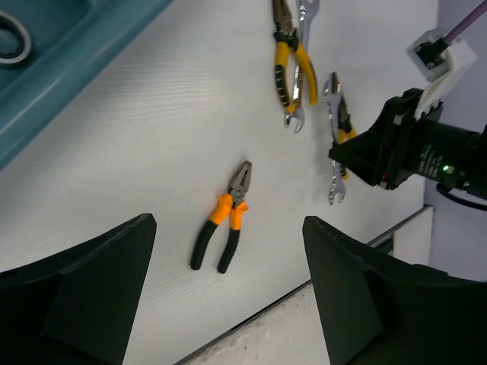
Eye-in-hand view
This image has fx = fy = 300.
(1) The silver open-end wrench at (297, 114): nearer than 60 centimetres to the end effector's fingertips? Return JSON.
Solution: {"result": true}
